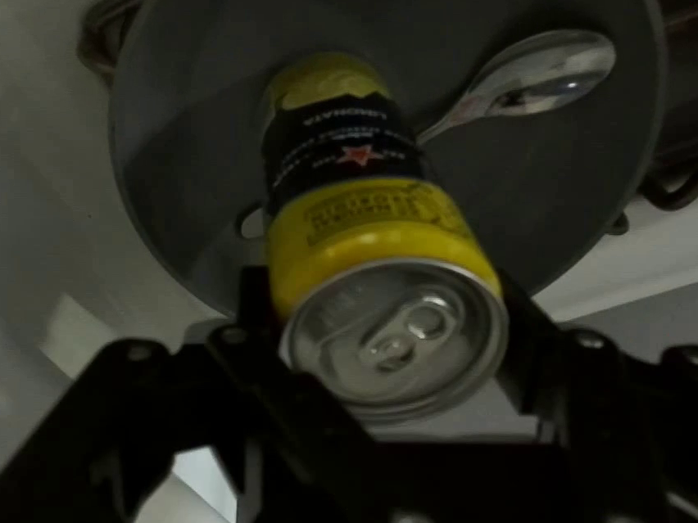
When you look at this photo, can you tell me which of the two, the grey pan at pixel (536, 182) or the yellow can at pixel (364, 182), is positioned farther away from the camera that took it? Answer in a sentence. Out of the grey pan at pixel (536, 182) and the yellow can at pixel (364, 182), the one further from the camera is the grey pan.
